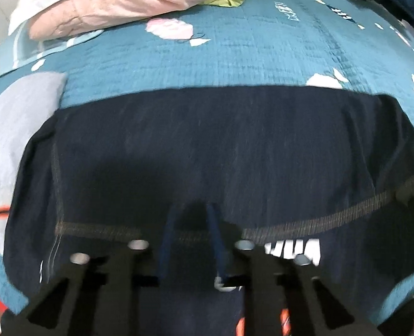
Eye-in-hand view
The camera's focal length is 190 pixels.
Could you estimate how much farther pixel (325, 266) is from the camera than pixel (107, 269)? Reply in plain English.
by 9.1 cm
How much farther from the viewer is pixel (251, 81) than pixel (202, 201)? Reply in plain English.
Close to 5.7 cm.
Can you tell how far pixel (259, 142) is from the camera? Reply in plain English.
18.9 cm from the camera.
Looking at this photo, what's the depth of pixel (160, 92)? Reply in plain English.
I'd say 20.8 cm.
What is the depth value of pixel (58, 129)? Reply in plain English.
It's roughly 17.3 cm from the lens.
Straight-line distance, pixel (325, 266) to pixel (259, 142)? Reply in plain English.
It's about 15.1 cm.
